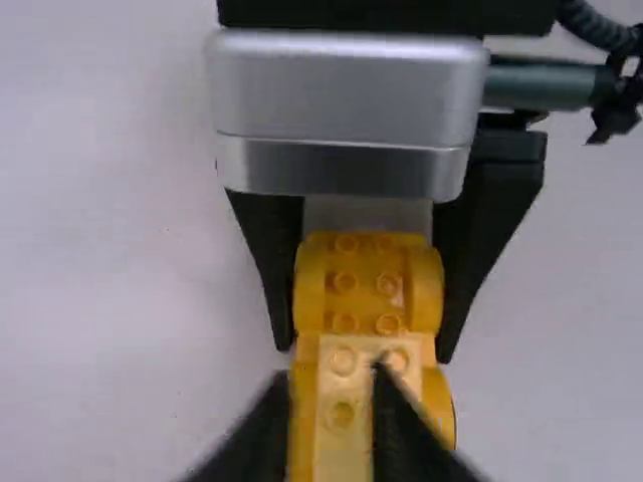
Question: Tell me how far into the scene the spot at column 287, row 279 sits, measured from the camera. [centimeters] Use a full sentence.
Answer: The spot at column 287, row 279 lies at roughly 14.1 centimeters from the camera.

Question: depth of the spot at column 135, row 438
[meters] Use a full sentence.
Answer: From the viewpoint of this photo, the spot at column 135, row 438 is 0.151 meters away.

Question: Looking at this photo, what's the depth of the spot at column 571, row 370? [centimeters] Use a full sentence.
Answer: The z-distance from the camera to the spot at column 571, row 370 is 16.4 centimeters.

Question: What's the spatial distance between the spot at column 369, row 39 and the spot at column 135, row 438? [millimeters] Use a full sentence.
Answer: A straight line from the spot at column 369, row 39 to the spot at column 135, row 438 would be 161 millimeters long.

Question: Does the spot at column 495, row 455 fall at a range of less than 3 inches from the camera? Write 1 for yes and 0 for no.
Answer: 0

